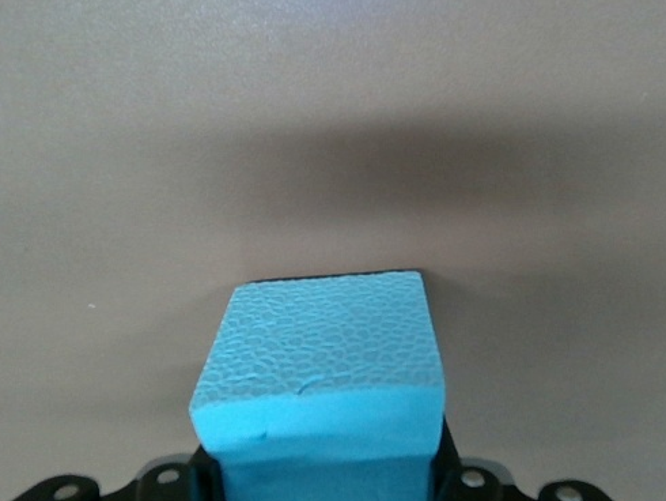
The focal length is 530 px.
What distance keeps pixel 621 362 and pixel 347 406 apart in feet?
0.394

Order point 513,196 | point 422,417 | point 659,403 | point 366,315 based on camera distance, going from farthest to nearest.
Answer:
1. point 659,403
2. point 513,196
3. point 366,315
4. point 422,417

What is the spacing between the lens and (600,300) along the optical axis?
174 mm

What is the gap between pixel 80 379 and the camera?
19.8 cm

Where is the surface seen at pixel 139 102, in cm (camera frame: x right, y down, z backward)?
(-5.9, -4.5, -16.3)

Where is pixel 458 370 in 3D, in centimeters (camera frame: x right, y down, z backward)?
(4.5, 4.3, -18.7)

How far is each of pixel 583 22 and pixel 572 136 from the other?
33mm

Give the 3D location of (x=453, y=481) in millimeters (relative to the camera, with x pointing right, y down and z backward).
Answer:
(26, 50, -113)

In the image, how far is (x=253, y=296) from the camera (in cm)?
16.5

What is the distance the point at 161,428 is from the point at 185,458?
7.9cm

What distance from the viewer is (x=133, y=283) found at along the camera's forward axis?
18.4 centimetres

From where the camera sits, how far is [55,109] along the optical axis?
16.5 centimetres

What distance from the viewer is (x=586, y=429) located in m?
0.192

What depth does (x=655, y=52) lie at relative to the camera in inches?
5.79

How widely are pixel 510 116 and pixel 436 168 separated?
27 mm

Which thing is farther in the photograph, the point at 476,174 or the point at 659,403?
the point at 659,403

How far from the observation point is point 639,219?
0.538 feet

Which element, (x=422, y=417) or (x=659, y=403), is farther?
(x=659, y=403)

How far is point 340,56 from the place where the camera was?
0.154m

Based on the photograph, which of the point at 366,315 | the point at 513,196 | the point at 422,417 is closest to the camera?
the point at 422,417

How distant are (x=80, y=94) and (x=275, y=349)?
0.325ft

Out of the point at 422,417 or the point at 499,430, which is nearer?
the point at 422,417
